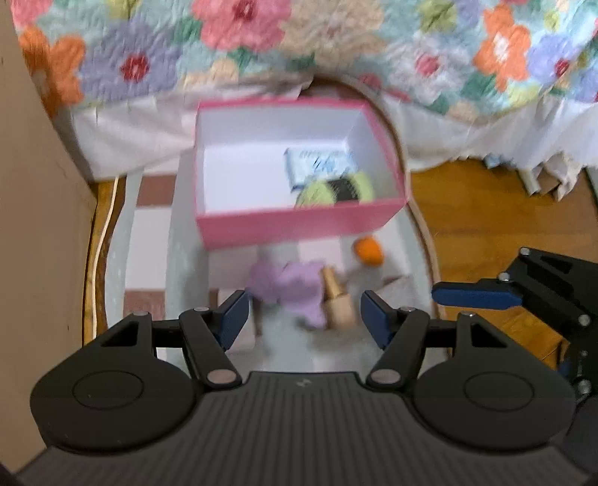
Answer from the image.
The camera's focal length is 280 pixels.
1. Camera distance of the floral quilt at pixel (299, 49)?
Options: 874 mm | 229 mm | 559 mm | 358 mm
358 mm
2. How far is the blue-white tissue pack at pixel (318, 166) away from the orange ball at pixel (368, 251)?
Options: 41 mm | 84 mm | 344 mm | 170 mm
170 mm
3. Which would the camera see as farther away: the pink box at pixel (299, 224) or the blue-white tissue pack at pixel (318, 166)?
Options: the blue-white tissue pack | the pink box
the blue-white tissue pack
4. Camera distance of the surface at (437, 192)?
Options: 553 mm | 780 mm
553 mm
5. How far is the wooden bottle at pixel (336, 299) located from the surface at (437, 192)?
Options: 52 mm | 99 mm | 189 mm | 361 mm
361 mm
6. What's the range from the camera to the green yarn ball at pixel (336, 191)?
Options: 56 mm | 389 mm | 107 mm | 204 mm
389 mm
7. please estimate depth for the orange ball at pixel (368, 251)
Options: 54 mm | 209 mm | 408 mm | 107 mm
408 mm
